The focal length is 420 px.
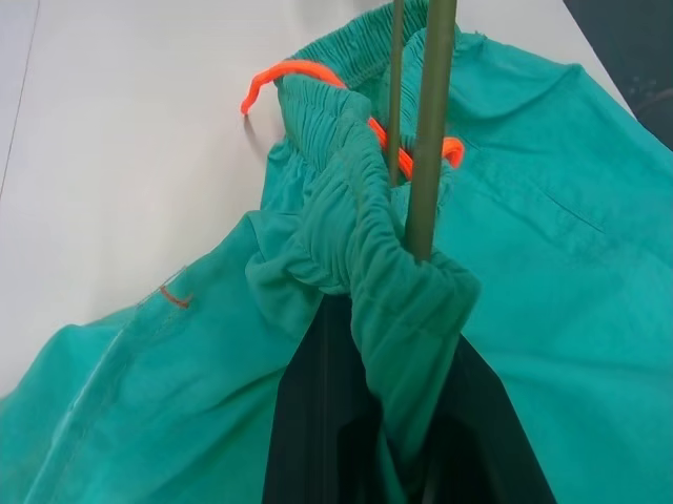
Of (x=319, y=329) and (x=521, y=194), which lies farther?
(x=521, y=194)

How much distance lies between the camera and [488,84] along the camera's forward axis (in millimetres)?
190

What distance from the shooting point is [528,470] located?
0.054 m

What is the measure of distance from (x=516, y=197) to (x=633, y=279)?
56mm

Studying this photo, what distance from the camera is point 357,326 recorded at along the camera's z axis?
0.062 meters

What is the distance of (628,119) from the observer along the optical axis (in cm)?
17.9

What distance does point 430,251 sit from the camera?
6.1 centimetres

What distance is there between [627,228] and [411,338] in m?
0.163

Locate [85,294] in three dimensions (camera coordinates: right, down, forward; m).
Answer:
(-0.127, 0.021, 0.209)

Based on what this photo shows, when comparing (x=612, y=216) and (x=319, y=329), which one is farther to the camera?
(x=612, y=216)

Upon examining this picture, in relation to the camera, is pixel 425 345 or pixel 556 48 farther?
pixel 556 48

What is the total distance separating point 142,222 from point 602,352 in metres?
0.223

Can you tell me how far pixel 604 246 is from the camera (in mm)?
173

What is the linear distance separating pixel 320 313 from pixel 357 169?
0.027m

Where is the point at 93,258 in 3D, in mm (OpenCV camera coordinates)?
(-131, 3, 220)

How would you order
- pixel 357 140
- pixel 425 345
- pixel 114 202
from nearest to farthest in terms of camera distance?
pixel 425 345, pixel 357 140, pixel 114 202

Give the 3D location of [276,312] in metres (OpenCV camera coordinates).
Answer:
(-0.014, 0.014, 0.098)

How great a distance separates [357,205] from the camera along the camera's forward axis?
69 millimetres

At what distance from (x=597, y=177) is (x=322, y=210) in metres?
0.165

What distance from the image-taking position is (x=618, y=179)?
184 millimetres

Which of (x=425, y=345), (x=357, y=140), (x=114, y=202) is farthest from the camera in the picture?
(x=114, y=202)

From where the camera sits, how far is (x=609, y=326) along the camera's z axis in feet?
0.500

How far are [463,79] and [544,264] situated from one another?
92 millimetres
